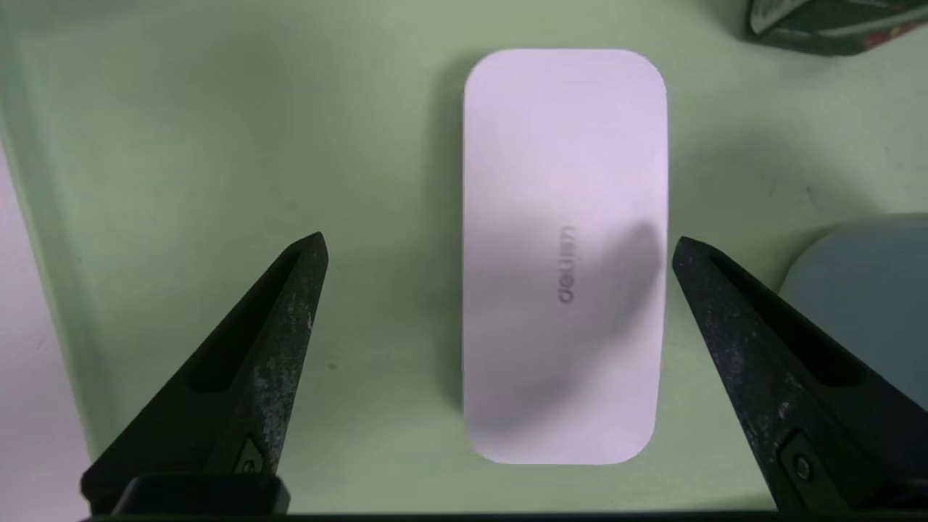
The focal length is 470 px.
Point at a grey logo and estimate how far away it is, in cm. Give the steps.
Pixel: (568, 230)
Opposite edges: (566, 226), (566, 304)
Size in pixels = 304 − 226 = 78 px
Real size ≈ 2.3 cm
Distance from the camera = focal length × real size / size in pixels = 470 × 2.3 / 78 = 13.9 cm
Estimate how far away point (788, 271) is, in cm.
16.6
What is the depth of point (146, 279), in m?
0.172
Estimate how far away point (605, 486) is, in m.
0.175
